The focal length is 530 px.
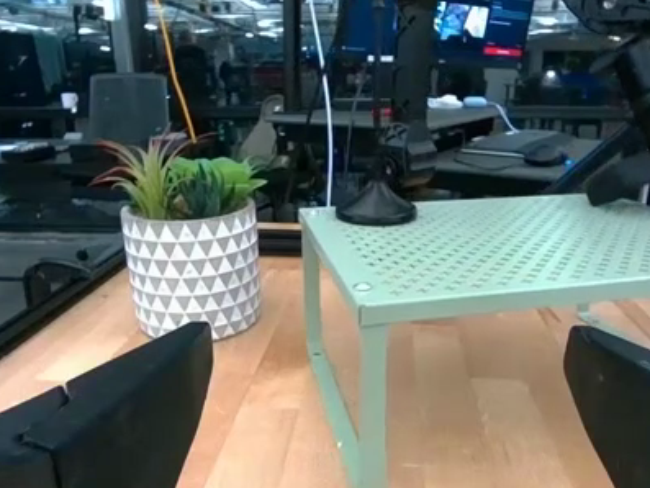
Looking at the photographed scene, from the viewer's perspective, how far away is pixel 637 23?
1.547ft

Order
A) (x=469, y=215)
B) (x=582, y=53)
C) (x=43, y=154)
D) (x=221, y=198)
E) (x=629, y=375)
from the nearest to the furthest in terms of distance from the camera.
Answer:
(x=629, y=375) < (x=469, y=215) < (x=221, y=198) < (x=43, y=154) < (x=582, y=53)

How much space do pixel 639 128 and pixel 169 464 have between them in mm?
538

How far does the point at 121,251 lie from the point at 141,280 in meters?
0.264

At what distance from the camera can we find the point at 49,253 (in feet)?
11.072

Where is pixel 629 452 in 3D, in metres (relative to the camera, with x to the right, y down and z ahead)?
(0.050, 0.034, 0.085)

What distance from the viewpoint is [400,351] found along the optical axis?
1.658ft

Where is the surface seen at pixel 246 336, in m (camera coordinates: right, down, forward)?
(-0.079, 0.094, 0.538)

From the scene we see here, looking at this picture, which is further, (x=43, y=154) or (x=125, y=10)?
(x=125, y=10)

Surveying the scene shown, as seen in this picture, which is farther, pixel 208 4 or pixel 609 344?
pixel 208 4

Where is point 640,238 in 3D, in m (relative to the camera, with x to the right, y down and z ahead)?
(0.225, -0.004, 0.370)

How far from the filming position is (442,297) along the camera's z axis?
273 mm

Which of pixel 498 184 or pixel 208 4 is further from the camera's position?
pixel 208 4

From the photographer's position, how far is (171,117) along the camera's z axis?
129.41 inches

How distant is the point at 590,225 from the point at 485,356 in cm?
15.8

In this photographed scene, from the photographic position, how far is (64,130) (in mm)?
3608

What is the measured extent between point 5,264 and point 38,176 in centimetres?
140.2

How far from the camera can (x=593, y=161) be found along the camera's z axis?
69.1 cm

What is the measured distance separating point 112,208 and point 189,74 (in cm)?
100.5

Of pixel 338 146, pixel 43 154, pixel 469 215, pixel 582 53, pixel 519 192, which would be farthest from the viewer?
pixel 582 53

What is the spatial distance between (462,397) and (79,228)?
3.611 meters

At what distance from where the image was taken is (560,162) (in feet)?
3.657

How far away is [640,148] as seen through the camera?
1.623 feet
